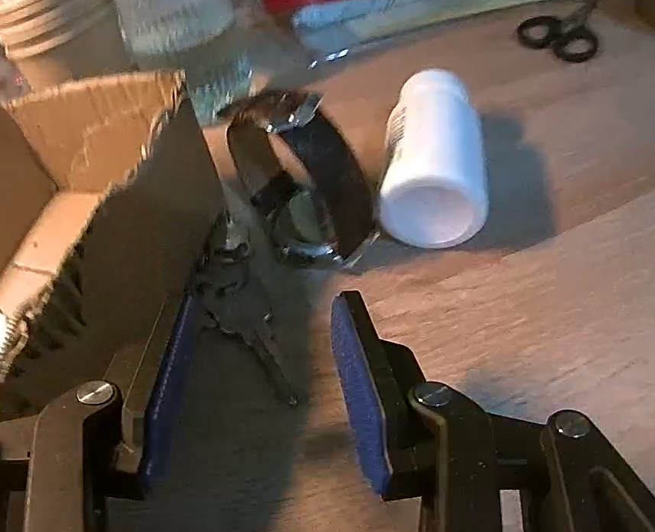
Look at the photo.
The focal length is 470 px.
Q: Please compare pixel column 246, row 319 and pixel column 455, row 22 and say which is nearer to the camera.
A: Pixel column 246, row 319
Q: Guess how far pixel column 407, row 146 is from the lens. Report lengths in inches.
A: 6.7 in
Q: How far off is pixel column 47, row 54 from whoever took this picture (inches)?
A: 7.8 in
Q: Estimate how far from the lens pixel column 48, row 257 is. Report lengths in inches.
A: 8.1 in
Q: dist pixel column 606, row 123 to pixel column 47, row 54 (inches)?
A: 12.0 in
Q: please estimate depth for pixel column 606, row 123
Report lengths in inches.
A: 8.6 in
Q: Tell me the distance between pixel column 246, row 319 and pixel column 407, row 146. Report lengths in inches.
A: 3.5 in
